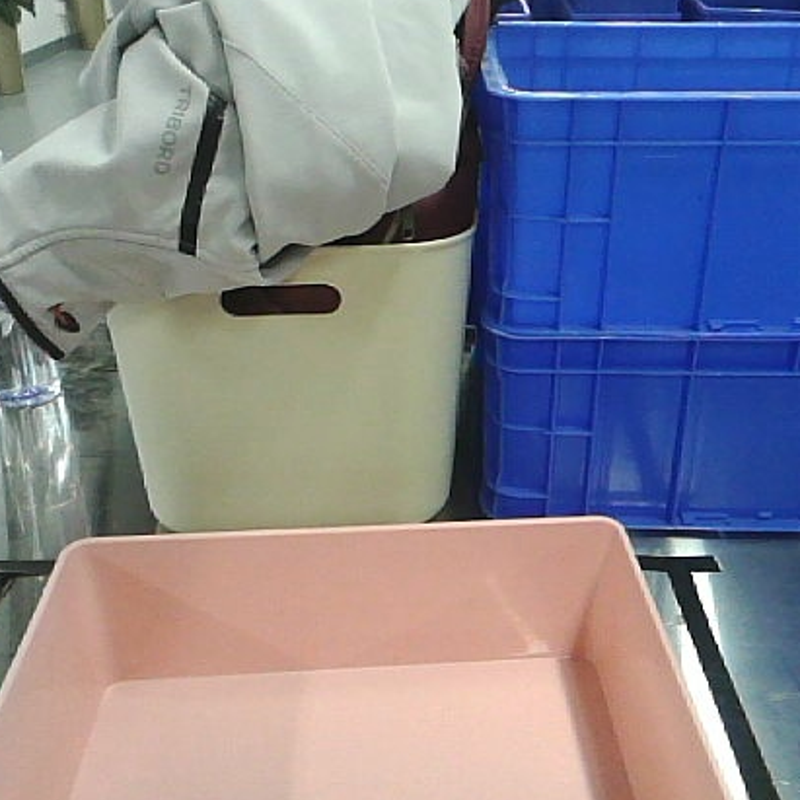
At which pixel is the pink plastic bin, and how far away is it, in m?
(456, 682), 0.586 m
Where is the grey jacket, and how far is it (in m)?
(259, 90), 0.484 m
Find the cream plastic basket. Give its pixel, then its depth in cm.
(351, 417), 66.3 cm
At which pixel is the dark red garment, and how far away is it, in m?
(452, 213), 0.641 m
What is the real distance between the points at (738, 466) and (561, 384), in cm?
15.1
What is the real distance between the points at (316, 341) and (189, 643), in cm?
20.4
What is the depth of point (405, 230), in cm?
61.4
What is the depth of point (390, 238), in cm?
61.2
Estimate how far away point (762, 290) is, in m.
0.639
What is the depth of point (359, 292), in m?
0.618
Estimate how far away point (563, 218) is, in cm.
61.2
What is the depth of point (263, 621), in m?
0.575
